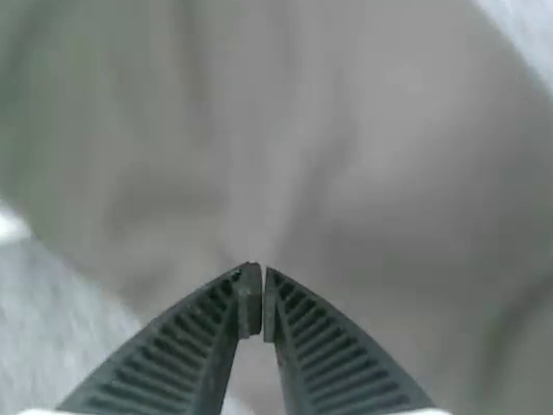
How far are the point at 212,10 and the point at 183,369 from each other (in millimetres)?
123

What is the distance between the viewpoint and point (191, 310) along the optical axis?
0.11 metres

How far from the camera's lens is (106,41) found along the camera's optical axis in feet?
0.53

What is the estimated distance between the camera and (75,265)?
173mm

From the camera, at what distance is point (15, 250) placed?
17.1 cm

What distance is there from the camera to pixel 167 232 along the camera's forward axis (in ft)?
0.56

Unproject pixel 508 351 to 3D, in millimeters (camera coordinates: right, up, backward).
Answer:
(90, -56, -180)

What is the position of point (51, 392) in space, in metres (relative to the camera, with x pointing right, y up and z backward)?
(-0.083, -0.068, -0.177)

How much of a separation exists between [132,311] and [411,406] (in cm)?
12.0

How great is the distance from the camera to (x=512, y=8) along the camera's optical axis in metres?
0.17

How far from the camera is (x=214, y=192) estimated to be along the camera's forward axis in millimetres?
170

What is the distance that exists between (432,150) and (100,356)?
0.14 metres

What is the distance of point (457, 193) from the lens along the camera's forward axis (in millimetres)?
176

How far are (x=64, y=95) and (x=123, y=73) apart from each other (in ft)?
0.07

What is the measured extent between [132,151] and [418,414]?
0.425 ft

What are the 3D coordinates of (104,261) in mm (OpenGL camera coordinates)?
(-62, -20, -173)

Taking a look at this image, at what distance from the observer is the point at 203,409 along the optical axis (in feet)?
0.29

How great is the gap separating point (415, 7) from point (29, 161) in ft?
0.48
